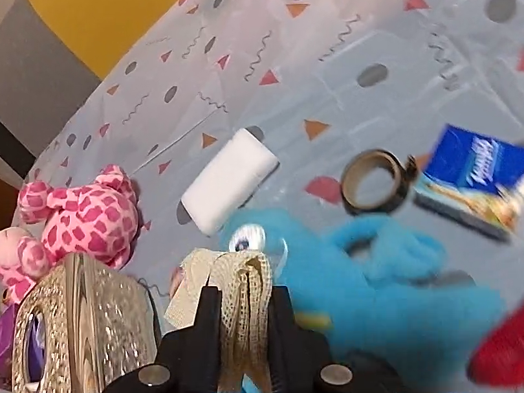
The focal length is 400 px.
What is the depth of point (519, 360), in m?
0.14
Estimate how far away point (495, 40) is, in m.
0.25
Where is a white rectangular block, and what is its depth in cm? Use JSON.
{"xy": [228, 180], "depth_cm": 35.5}
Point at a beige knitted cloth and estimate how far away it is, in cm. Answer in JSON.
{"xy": [244, 309], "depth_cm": 11.4}
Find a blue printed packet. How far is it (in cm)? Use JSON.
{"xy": [479, 190], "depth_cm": 19.7}
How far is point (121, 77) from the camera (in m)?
0.71
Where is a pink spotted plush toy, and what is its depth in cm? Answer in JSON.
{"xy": [82, 217], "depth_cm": 38.4}
